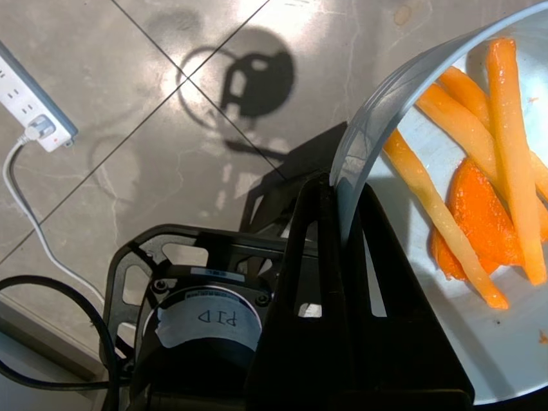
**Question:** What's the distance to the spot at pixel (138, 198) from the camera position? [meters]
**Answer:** 0.840 m.

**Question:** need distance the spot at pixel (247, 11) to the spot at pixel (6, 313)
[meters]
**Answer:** 0.804 m.

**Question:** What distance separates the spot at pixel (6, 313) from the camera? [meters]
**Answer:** 0.935 m.

